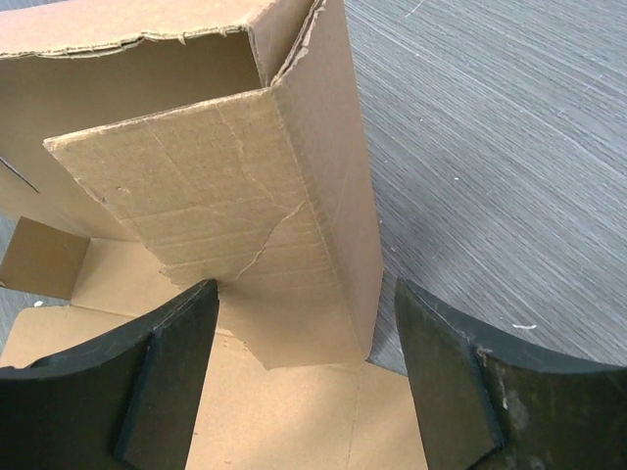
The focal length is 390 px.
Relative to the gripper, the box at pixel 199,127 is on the left.
